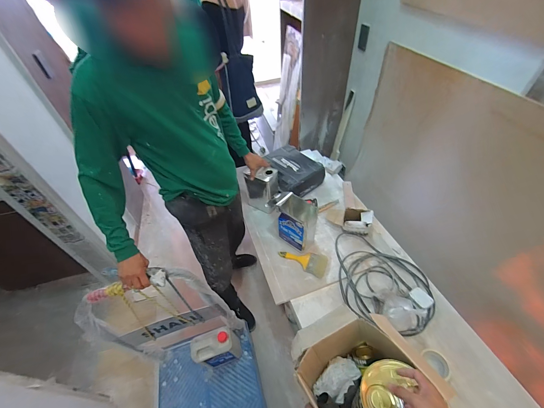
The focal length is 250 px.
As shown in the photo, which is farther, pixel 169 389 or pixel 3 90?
pixel 169 389

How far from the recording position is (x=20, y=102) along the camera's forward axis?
1.071 metres

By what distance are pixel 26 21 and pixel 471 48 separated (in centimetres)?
182.1

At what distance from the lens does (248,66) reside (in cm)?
143.8

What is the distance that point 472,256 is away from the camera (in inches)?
41.60

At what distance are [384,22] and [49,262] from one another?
2461mm

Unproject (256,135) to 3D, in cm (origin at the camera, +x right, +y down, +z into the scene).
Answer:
(-16.7, -74.1, 271.8)

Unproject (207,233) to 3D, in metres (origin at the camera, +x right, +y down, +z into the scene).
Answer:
(-0.262, 0.122, 1.018)

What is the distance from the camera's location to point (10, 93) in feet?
3.373

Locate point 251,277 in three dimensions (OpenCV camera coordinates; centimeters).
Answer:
(-13.3, 48.2, 163.0)

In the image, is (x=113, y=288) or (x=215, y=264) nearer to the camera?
(x=113, y=288)

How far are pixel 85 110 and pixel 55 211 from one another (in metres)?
0.880

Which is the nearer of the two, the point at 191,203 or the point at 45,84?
the point at 191,203

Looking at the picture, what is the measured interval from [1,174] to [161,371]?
3.672ft

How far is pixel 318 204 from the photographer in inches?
55.87

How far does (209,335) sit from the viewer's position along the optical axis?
3.643 ft

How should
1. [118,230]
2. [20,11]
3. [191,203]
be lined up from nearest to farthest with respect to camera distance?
[118,230]
[191,203]
[20,11]

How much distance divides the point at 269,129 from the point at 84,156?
5.762 feet

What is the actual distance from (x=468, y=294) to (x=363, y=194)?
2.415 ft

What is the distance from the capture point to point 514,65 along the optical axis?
28.49 inches

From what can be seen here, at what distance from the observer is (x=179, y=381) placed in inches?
47.22

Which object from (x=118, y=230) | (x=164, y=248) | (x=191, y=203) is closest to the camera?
(x=118, y=230)

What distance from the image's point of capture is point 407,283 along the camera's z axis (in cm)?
109.3
